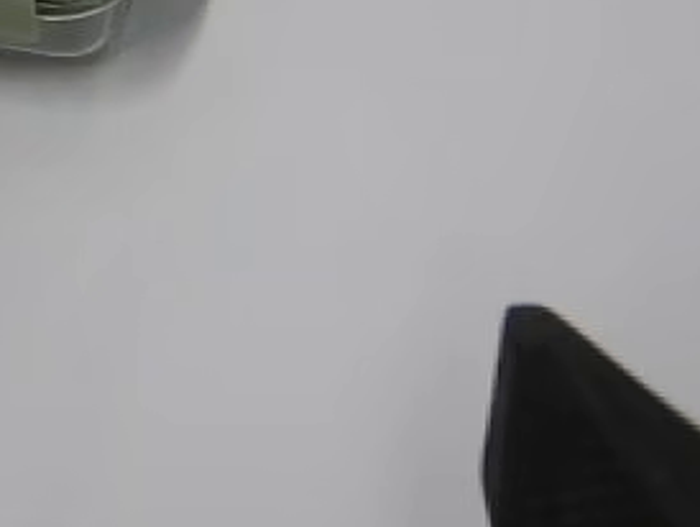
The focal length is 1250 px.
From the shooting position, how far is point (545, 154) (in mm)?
421

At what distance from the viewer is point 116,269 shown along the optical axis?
15.05 inches

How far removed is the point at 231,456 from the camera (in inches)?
14.09

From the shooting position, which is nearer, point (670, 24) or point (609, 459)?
point (609, 459)

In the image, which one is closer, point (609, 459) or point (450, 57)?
point (609, 459)

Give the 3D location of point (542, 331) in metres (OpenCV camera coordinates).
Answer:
(0.017, 0.006, 0.117)

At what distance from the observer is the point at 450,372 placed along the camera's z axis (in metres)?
0.38

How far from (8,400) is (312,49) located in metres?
0.16

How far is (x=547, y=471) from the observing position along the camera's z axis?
0.11m

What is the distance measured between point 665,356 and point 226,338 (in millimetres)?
128

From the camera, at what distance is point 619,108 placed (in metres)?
0.43

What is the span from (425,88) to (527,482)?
0.33 meters

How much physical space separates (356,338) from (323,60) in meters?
0.10

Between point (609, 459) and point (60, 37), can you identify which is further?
point (60, 37)

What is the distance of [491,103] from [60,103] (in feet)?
0.48

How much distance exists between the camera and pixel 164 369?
36.8cm

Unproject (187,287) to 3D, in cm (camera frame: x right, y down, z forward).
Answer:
(-4.9, 0.8, 38.2)

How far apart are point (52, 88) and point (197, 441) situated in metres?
0.14

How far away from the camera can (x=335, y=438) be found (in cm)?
36.5

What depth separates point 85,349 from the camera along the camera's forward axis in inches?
14.50

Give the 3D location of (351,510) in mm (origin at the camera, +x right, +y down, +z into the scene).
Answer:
(0, 67, 355)
